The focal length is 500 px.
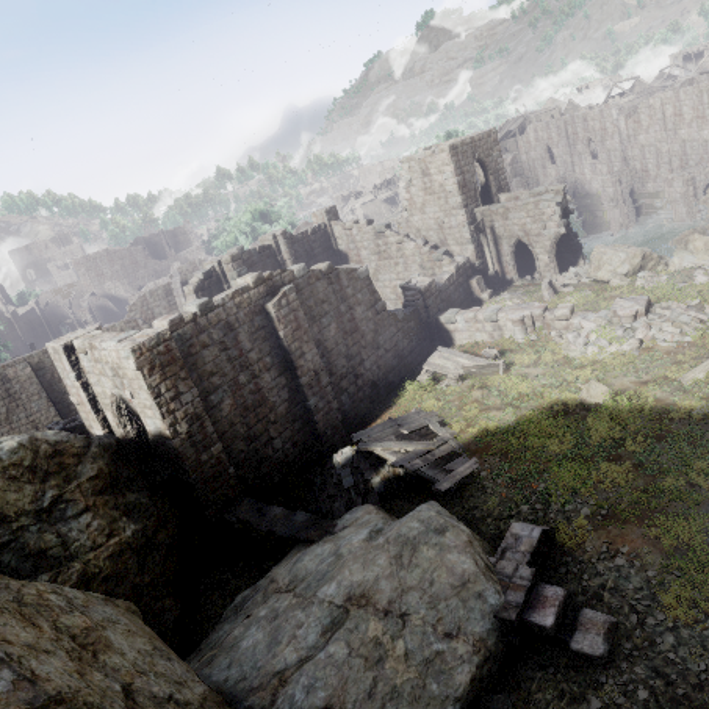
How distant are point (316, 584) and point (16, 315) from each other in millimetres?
86711

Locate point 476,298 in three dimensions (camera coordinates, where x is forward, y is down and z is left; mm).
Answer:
(29357, -3458, -7336)

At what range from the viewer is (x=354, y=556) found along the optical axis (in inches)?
464

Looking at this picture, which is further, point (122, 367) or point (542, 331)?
point (542, 331)

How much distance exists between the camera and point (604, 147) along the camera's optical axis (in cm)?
5381

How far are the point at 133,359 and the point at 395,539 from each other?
8.51 m

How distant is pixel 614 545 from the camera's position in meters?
11.4

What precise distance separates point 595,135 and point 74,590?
2473 inches

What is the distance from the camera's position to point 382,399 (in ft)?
75.9

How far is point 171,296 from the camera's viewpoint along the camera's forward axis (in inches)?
1714

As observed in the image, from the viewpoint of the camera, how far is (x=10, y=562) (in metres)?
11.1

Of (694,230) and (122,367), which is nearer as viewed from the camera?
(122,367)

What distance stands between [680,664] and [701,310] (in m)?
14.7

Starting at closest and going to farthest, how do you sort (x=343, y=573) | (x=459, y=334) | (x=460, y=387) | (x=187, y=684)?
(x=187, y=684), (x=343, y=573), (x=460, y=387), (x=459, y=334)

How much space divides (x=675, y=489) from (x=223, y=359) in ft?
43.7

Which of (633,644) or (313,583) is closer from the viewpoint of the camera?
(633,644)

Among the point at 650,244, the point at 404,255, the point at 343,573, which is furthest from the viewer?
the point at 650,244

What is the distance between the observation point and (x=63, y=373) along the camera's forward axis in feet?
59.6

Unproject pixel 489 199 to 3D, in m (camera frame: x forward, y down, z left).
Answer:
(35.05, -11.37, -9.84)

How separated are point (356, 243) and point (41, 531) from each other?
2500 centimetres

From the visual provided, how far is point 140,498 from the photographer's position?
14.7 meters

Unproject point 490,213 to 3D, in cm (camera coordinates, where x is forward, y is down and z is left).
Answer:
(3196, -941, -906)

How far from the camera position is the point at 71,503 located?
1250 cm
